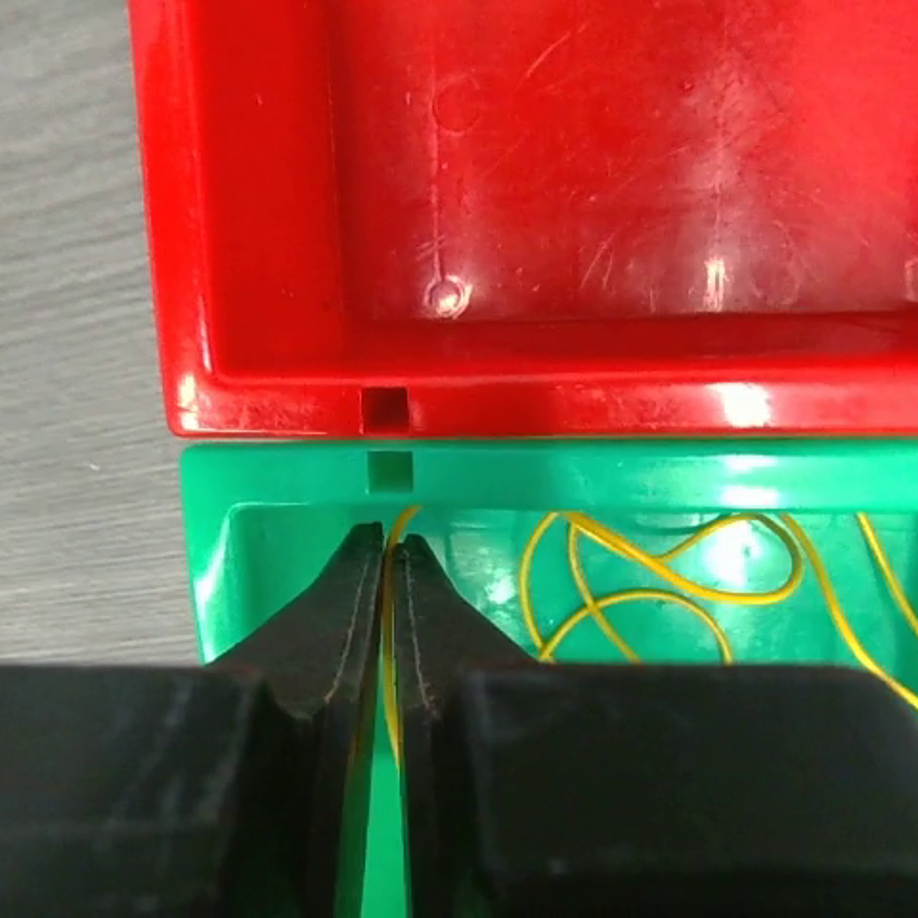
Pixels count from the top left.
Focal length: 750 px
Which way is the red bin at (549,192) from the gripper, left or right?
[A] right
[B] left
[A] right
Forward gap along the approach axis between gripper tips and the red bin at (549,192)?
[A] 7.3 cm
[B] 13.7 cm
[A] 7.3 cm
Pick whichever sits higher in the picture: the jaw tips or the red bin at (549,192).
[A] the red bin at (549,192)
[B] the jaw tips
[A] the red bin at (549,192)
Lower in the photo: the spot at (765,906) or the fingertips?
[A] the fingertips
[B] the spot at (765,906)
[B] the spot at (765,906)
